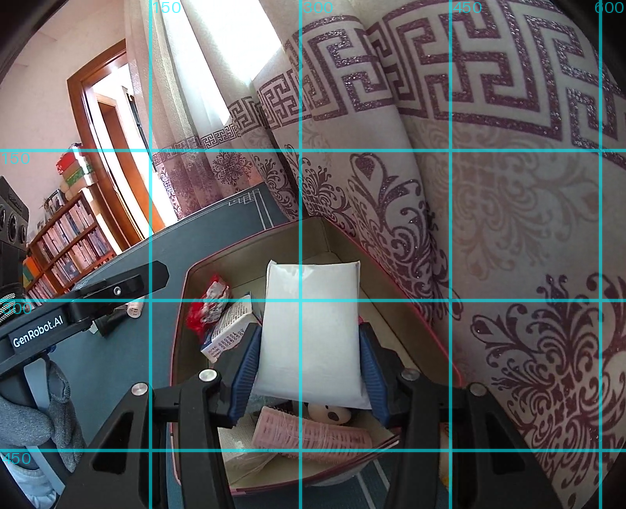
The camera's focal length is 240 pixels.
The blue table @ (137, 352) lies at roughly 10 inches from the camera.
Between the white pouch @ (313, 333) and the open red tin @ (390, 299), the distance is 4 inches.
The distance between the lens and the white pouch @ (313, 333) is 4 inches.
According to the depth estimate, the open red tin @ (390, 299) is 7 inches from the camera.
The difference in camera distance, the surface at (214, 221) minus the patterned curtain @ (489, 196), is 18 inches.
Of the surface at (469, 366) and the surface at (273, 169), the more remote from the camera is the surface at (273, 169).
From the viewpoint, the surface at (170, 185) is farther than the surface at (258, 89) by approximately 24 inches.
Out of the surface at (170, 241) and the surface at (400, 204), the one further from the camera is the surface at (170, 241).
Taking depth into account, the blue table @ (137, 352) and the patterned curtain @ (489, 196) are 15 inches apart.
